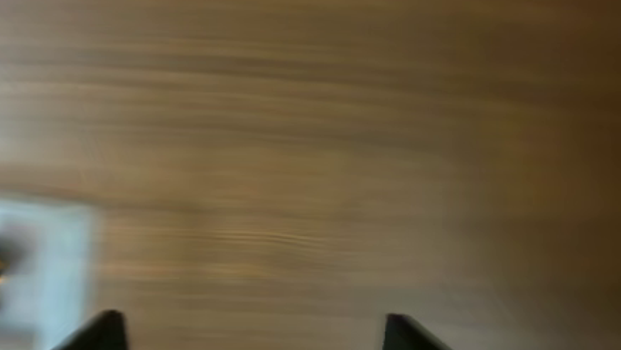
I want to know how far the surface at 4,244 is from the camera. ~31.0 cm
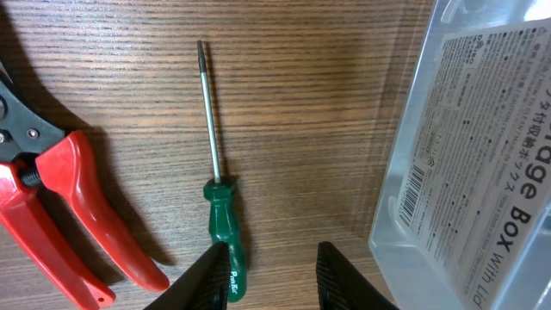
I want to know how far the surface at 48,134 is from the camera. ~11.9 cm
